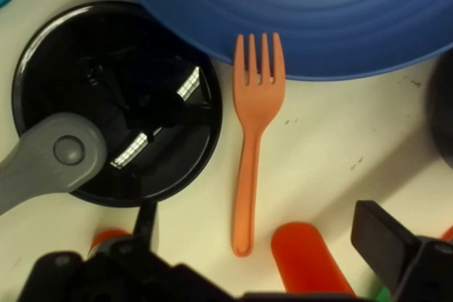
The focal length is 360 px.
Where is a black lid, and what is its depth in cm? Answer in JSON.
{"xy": [109, 69], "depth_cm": 20.0}
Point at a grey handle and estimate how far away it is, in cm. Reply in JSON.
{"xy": [58, 157], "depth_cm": 20.4}
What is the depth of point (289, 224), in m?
0.247
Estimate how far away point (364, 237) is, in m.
0.148
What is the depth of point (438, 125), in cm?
21.0
